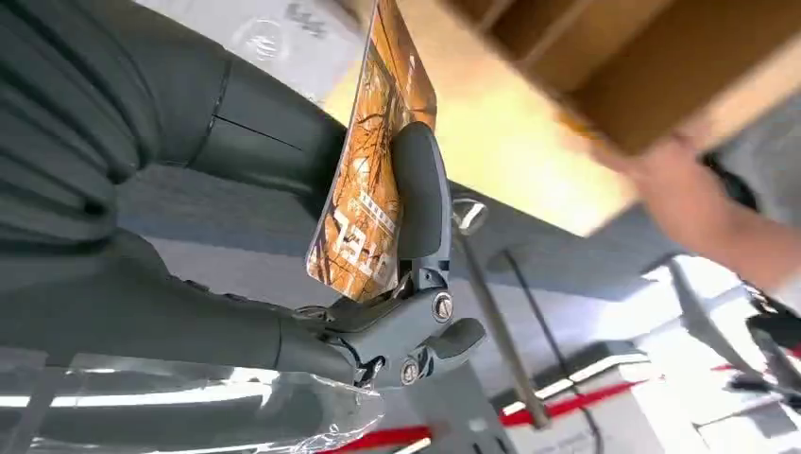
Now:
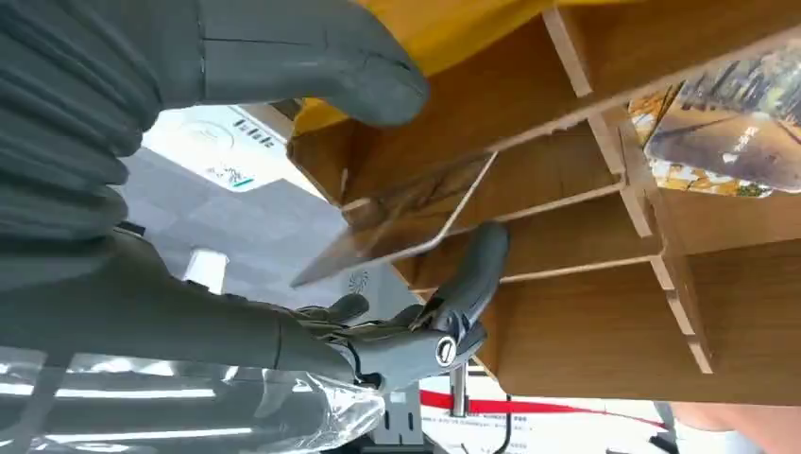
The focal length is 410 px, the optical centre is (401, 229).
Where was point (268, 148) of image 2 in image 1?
[320, 39]
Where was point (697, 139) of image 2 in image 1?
out of view
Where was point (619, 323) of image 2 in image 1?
[709, 28]
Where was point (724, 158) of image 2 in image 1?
out of view
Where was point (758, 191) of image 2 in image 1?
out of view
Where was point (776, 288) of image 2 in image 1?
out of view
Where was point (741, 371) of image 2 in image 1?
out of view
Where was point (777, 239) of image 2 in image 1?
out of view
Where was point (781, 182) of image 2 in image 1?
out of view
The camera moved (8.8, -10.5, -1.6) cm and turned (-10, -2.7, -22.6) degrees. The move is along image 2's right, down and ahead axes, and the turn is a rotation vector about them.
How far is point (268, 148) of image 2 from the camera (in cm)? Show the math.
Match in image 1: (320, 39)
Lens distortion: small
Without the rotation = (320, 39) rotated by (10, 2.7, 22.6) degrees = (434, -69)
Parallax in y = -69 - 148 = -217 px
Pixels from centre = -69 - 229 = -298 px
Depth = (focal length * move down - pixels from centre * move ahead) / parallax = (410 * (-10.5) - (-298) * (-1.6)) / (-217) = (-4305 - 476.8) / (-217) = -4781.8 / (-217) = 22.0 cm
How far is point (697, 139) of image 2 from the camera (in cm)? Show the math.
Match in image 1: out of view, so can't triangulate
Estimated depth: about 13.8 cm
